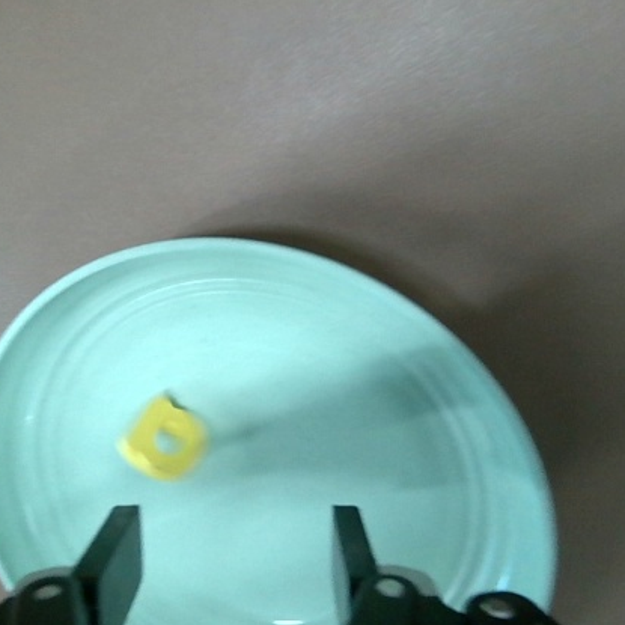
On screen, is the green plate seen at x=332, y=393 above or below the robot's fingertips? In the image, the green plate seen at x=332, y=393 is above the robot's fingertips.
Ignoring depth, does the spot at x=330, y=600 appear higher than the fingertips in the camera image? No.
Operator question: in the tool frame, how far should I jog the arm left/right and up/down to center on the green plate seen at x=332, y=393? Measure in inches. The gripper should go 1.2 inches to the right and 1.3 inches up.
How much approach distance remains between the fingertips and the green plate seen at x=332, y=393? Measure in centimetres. Around 2.9 centimetres forward.
